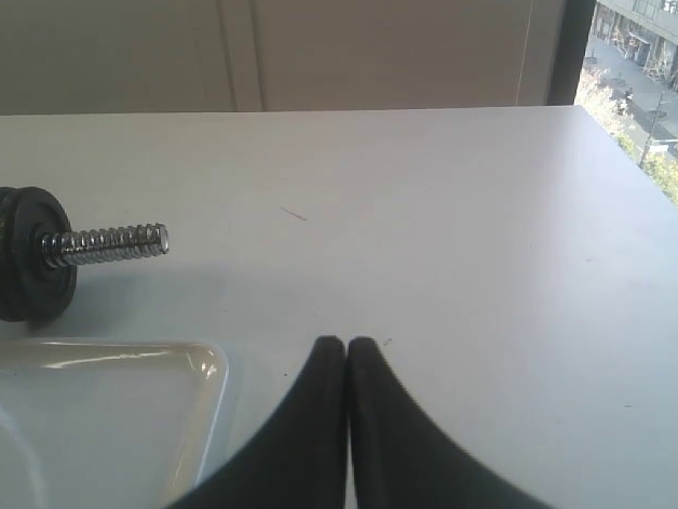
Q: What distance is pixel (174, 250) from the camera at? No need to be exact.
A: 43cm
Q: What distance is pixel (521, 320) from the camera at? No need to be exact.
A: 36cm
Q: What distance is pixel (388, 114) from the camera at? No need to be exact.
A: 67cm
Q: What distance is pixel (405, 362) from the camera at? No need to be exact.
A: 33cm
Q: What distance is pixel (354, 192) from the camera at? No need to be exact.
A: 51cm
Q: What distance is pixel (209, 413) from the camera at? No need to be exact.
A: 30cm
